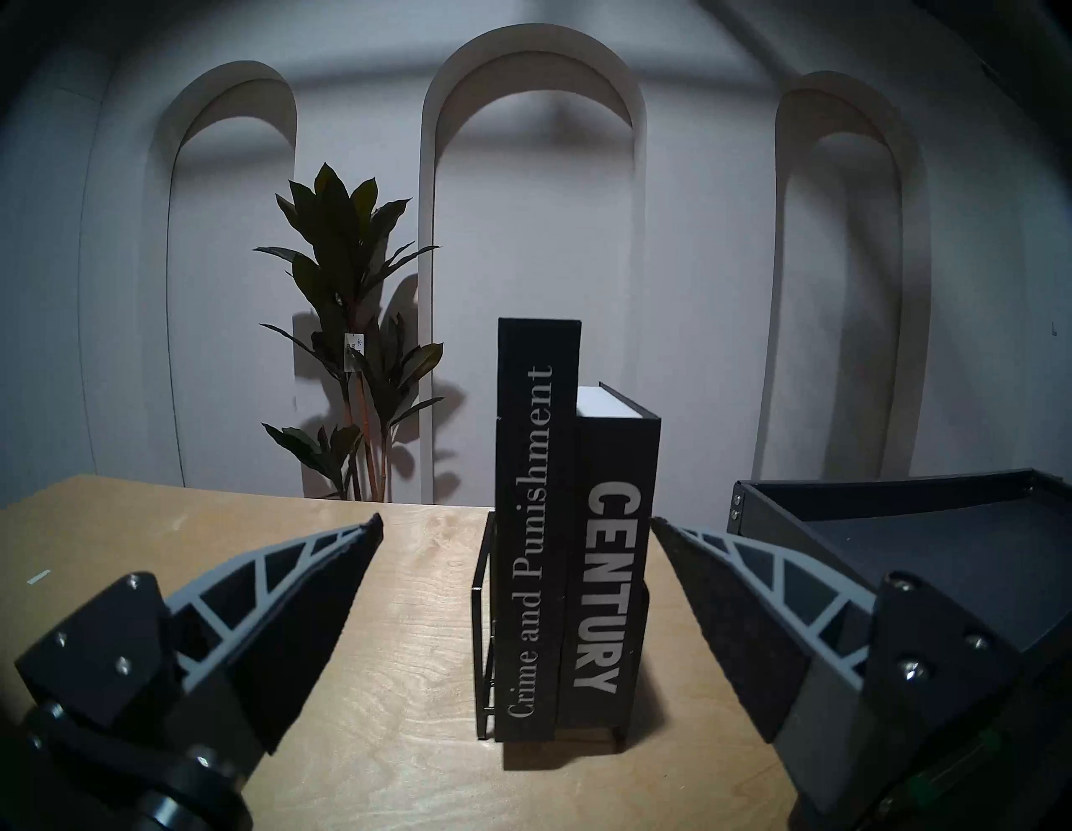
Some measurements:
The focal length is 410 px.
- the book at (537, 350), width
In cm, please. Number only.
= 4.2
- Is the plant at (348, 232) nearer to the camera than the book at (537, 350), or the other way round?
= book
